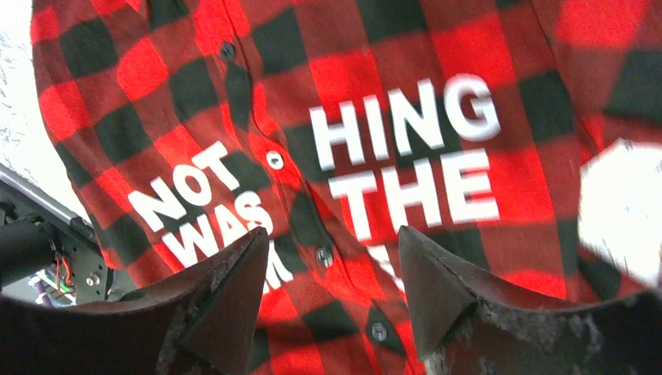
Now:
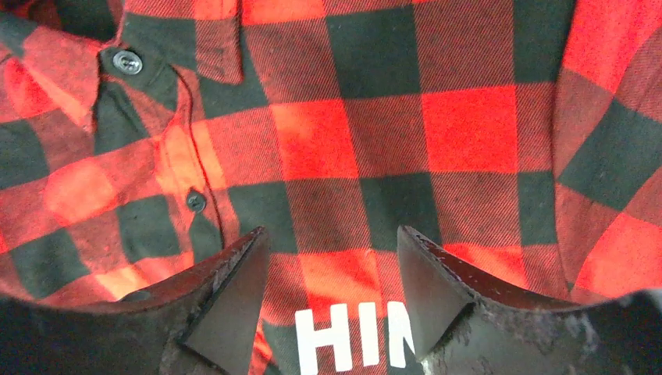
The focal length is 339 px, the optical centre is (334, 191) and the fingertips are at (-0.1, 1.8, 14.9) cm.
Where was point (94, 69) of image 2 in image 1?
out of view
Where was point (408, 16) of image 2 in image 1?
out of view
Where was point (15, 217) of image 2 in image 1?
[95, 98]
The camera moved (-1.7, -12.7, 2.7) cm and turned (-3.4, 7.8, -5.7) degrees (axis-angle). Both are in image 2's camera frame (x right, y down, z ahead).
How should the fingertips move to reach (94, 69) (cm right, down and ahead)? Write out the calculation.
Match in image 1: out of view, so can't triangulate
Estimated depth ~ 16.9 cm
Right of the camera ~ -12.2 cm
Down from the camera ~ -6.2 cm
From the fingertips = (right, down, depth) - fingertips = (-12.2, -6.2, 16.9) - (-0.1, 1.8, 14.9) = (-12.1, -8.0, 2.0) cm
Between the fingers? no
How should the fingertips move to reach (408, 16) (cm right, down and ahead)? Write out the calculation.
Match in image 1: out of view, so can't triangulate
Estimated depth ~ 14.2 cm
Right of the camera = (x - centre x) * depth / focal length = (408 - 334) * 14.2 / 339 = 3.1 cm
Down from the camera = (y - centre y) * depth / focal length = (16 - 191) * 14.2 / 339 = -7.3 cm
From the fingertips = (right, down, depth) - fingertips = (3.1, -7.3, 14.2) - (-0.1, 1.8, 14.9) = (3.2, -9.1, -0.7) cm
Between the fingers? no
